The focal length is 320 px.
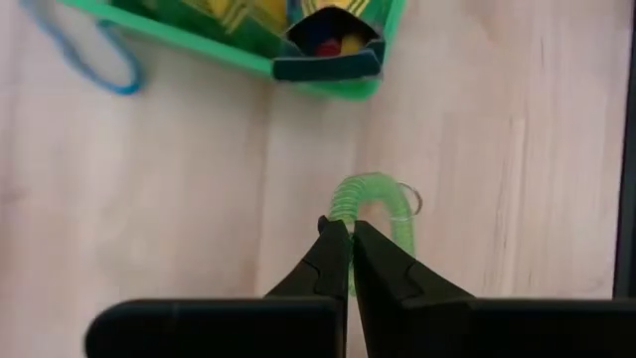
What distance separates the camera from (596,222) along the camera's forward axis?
0.581ft

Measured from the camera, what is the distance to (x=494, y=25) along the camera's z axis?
174mm

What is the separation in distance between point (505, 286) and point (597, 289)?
0.053 m

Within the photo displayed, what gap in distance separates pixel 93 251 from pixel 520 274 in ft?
0.748

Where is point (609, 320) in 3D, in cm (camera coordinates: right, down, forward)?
(3.1, 1.5, 3.5)

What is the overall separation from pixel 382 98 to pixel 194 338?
6.18 inches

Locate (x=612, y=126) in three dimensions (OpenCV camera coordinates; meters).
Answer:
(0.163, -0.031, 0.177)

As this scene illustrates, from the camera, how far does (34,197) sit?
16.4cm

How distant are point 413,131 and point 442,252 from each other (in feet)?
0.219

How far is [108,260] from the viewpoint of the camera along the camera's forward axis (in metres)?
0.166

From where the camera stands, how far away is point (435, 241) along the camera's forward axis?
17.3cm

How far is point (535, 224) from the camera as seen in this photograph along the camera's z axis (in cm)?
17.6

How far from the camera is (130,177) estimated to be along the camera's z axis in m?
0.166

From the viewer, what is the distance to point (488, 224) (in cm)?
17.4
